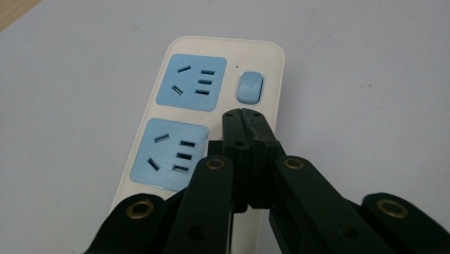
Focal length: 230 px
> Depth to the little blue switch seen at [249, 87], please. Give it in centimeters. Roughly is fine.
Close to 12 cm.
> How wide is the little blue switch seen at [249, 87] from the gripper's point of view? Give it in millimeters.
12 mm
